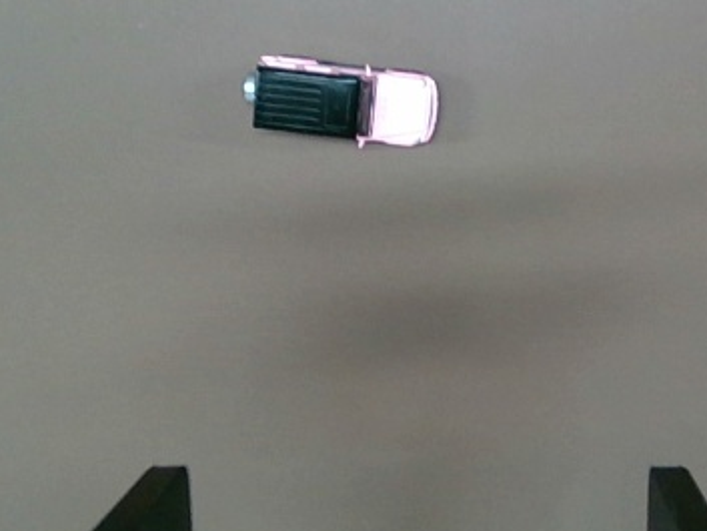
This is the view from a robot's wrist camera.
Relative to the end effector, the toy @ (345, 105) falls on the left.
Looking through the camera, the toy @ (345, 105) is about 53cm away.
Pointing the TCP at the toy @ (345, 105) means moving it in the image up.
